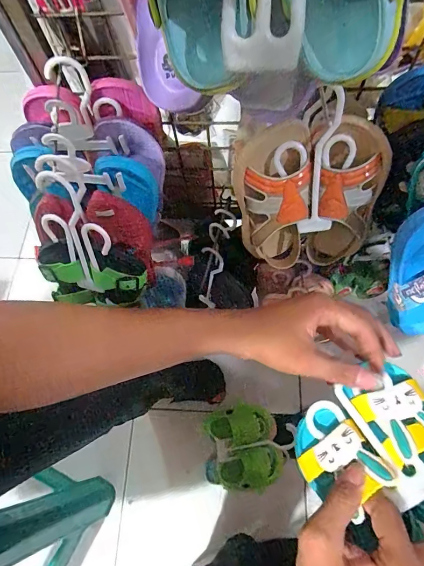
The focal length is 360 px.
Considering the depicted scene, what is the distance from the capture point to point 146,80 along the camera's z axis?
29.5 centimetres

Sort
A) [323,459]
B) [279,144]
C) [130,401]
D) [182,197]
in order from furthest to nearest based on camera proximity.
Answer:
[182,197] > [130,401] > [279,144] > [323,459]

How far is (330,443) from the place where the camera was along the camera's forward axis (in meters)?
0.318

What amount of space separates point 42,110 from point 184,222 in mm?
336

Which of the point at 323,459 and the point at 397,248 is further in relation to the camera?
the point at 397,248

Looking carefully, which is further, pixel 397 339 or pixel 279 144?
pixel 397 339

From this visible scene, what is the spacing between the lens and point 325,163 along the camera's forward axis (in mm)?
387

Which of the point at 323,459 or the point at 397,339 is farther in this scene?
the point at 397,339

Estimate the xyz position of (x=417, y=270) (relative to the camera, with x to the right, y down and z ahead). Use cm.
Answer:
(22.4, -1.3, 39.1)

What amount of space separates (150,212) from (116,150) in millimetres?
89

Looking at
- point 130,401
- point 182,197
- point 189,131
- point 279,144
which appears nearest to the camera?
point 279,144

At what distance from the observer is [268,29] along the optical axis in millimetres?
183

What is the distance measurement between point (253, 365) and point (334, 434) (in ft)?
1.782

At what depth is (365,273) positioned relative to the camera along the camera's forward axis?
69.3cm

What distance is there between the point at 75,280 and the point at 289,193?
0.275 meters

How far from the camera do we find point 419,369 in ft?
2.847

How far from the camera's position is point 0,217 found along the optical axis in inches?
48.90

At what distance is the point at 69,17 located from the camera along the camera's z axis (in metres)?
0.385

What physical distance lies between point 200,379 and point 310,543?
0.616 metres

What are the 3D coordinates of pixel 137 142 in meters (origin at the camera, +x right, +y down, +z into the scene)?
(-0.091, -0.172, 0.438)

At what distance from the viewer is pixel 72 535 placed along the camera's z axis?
65.5 cm

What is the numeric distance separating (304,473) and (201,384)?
0.546 meters

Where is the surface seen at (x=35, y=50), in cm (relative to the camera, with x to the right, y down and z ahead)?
(-21.9, -28.9, 44.5)
